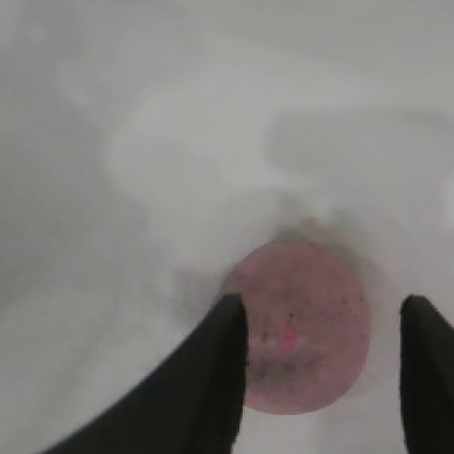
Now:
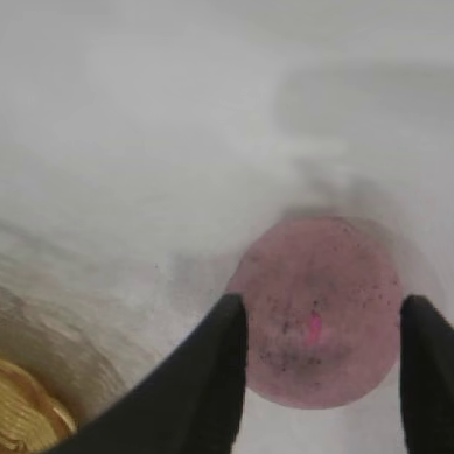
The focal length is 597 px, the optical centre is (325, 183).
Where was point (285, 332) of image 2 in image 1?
[264, 341]
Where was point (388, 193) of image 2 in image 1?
[357, 221]
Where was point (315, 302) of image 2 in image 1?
[291, 315]
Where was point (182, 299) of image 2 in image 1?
[169, 317]
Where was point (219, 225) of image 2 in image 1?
[205, 250]
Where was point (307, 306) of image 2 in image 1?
[284, 318]
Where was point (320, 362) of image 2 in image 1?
[295, 368]
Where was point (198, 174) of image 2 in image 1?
[187, 203]
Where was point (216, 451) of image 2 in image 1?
on the gripper
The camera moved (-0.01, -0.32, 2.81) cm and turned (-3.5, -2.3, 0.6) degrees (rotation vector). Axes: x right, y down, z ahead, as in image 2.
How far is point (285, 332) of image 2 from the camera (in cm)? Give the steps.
Same point in image 1: (264, 341)
Lens distortion: small
Corrected for the turn = (264, 341) rotated by (3.5, 2.3, -0.6) degrees = (290, 303)
Disparity in y = 303 − 332 = -29 px
Pixels from centre = 303 − 183 = 120 px
Depth = (focal length × move down − pixels from centre × move ahead) / disparity = (597 × (-0.32) − 120 × 2.81) / (-29) = (-191.04 − 337.2) / (-29) = -528.24 / (-29) = 18.2 cm
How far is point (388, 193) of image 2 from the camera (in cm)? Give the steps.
Same point in image 1: (357, 221)
Lens distortion: small
Corrected for the turn = (357, 221) rotated by (3.5, 2.3, -0.6) degrees = (381, 184)
Disparity in y = 184 − 193 = -9 px, too small to triangulate
Depth ≈ 22.5 cm
